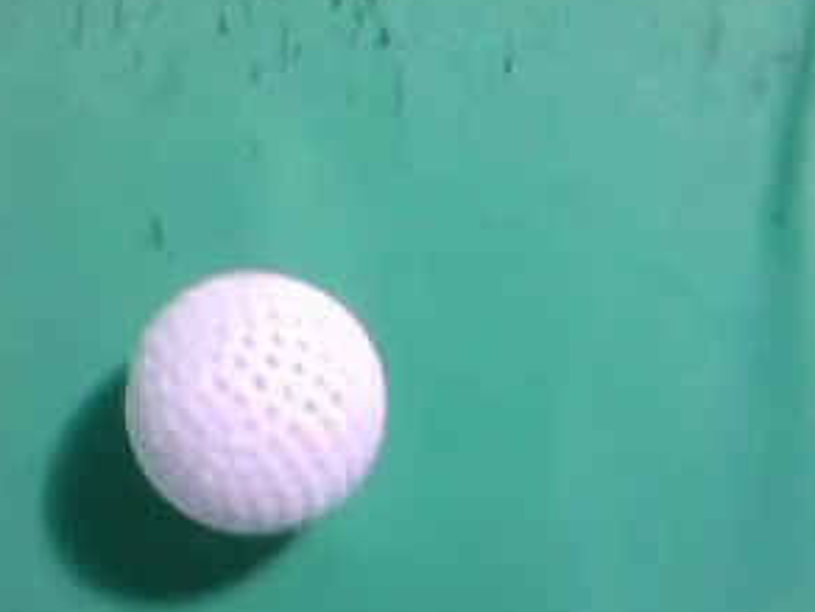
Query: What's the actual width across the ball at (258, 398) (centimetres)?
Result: 3.9 cm.
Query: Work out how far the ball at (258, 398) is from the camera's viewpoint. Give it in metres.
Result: 0.197 m.
